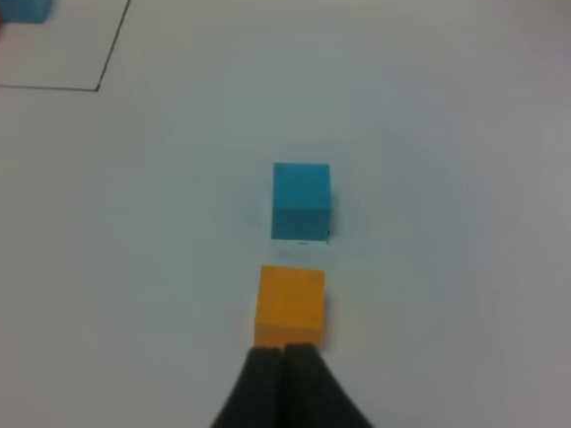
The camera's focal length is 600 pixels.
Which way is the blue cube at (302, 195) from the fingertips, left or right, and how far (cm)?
Right by 3.7 centimeters.
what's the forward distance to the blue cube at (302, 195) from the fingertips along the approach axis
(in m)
Around 0.285 meters.
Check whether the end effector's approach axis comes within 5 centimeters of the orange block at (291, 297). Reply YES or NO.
NO.
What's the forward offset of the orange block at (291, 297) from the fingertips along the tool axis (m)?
Around 0.218 meters.
